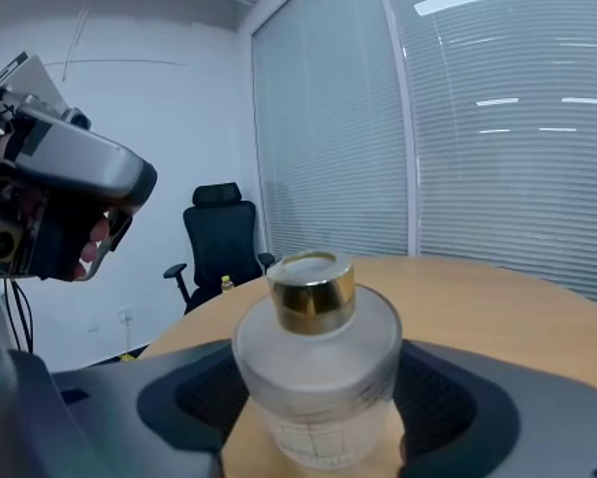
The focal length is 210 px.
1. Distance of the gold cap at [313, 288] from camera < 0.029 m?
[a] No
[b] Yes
a
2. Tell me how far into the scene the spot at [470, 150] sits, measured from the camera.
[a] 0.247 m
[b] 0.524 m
b
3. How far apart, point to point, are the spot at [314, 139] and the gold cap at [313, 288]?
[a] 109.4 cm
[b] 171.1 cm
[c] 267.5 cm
a
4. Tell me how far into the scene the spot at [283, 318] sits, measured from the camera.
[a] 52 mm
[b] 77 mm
b
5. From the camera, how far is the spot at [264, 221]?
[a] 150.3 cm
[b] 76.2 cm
a
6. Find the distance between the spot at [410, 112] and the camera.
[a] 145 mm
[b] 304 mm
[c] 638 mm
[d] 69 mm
c
